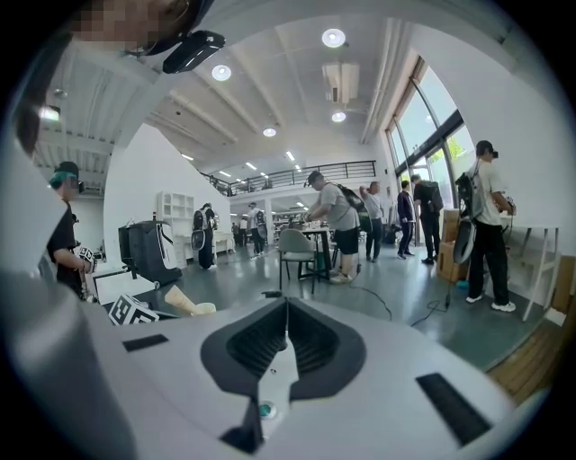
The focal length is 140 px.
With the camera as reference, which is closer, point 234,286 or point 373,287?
point 373,287

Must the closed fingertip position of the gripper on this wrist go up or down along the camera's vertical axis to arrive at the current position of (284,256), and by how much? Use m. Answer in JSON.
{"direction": "down", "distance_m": 0.329}

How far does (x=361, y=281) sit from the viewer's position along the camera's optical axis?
1.799m

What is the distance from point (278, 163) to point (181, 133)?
5.440m

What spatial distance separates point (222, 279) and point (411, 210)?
13.975 ft

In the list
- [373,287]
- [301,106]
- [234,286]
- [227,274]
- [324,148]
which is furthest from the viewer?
[324,148]

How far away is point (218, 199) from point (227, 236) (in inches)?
57.20

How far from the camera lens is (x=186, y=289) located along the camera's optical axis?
5.636ft

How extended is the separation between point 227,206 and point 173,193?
7.762ft

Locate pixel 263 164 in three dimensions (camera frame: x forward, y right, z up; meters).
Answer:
(7.565, -1.556, 3.901)

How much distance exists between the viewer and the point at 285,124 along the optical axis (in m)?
6.315

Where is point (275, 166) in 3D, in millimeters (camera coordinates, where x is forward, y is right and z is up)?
(7442, -779, 3694)

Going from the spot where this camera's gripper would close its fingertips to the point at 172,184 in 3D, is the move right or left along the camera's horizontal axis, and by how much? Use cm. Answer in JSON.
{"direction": "left", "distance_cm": 306.3}

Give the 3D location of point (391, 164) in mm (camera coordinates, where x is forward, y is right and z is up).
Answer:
(4303, 4093, 2587)

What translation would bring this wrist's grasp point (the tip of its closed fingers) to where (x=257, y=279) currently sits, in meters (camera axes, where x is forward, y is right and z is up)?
(2.112, -0.534, -0.819)

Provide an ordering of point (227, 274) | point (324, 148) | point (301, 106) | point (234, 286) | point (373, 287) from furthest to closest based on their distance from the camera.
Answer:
point (324, 148), point (301, 106), point (227, 274), point (234, 286), point (373, 287)

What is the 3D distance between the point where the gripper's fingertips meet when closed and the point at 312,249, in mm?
1491

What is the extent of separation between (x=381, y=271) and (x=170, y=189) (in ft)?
16.575

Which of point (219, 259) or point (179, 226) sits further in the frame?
point (219, 259)

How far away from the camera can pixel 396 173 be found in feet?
13.767

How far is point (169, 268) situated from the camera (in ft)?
6.075

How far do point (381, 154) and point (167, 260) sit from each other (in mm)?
7773

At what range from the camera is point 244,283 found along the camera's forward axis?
6.818ft

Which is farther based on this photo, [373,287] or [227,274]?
[227,274]

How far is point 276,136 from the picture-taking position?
6627mm

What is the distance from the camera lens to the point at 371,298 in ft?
4.318

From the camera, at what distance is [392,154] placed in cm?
425.3
